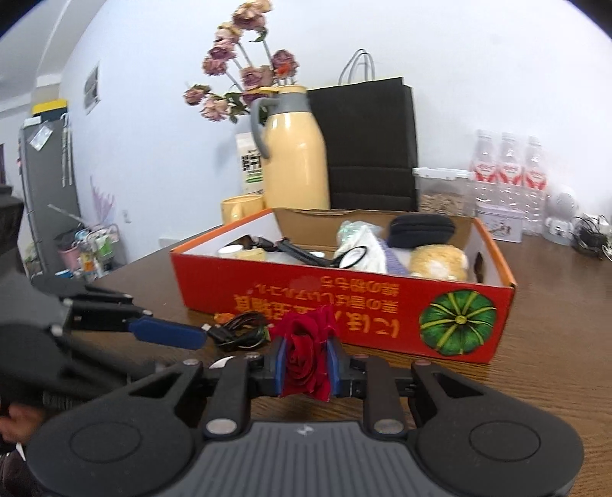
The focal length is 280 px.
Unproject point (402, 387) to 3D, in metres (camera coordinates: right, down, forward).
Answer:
(0.032, 0.037, 0.086)

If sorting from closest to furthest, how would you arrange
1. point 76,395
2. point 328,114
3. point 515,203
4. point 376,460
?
point 376,460
point 76,395
point 515,203
point 328,114

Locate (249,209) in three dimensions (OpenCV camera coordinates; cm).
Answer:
(-11.5, -13.8, 56.6)

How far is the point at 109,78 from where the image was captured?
3.722ft

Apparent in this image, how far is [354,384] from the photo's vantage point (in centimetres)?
9.6

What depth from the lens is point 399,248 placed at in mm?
294

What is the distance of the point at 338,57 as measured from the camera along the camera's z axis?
588mm

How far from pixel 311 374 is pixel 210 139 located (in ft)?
3.37

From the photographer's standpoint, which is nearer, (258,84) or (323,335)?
(323,335)

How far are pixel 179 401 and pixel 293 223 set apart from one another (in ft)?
1.37

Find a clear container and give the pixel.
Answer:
[440,191]

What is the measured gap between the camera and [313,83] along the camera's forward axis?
0.66 metres

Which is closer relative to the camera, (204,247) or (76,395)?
(76,395)

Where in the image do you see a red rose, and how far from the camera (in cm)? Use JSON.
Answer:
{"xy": [306, 352], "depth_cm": 13.5}

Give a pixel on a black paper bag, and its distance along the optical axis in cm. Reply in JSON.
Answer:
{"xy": [367, 145], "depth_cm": 56.3}

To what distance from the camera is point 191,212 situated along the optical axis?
44.14 inches

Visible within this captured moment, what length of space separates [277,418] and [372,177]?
54.1 centimetres

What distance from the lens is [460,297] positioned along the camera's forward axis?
17.6 centimetres

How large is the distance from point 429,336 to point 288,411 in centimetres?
11.7

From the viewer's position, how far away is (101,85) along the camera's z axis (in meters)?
1.21

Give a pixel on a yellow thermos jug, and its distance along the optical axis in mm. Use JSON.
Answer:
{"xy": [295, 153], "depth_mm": 514}

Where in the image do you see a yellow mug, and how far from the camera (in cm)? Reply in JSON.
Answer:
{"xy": [241, 208], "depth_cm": 54.0}
